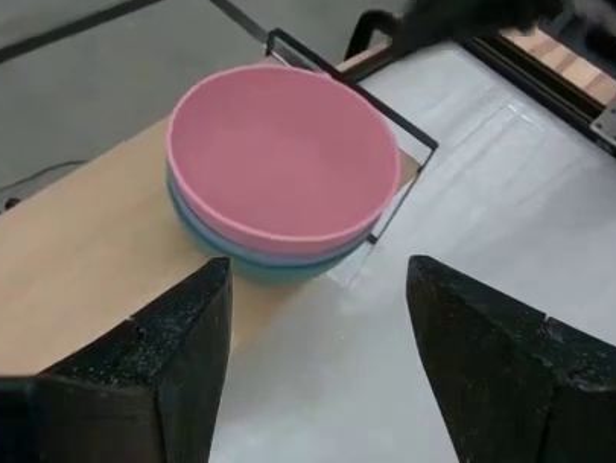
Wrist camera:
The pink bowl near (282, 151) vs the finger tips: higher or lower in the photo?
higher

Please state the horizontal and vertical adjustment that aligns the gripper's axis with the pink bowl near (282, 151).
0.01 meters left, 0.04 meters down

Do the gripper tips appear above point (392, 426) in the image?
yes

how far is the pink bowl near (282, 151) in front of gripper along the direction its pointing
roughly 0.25 meters

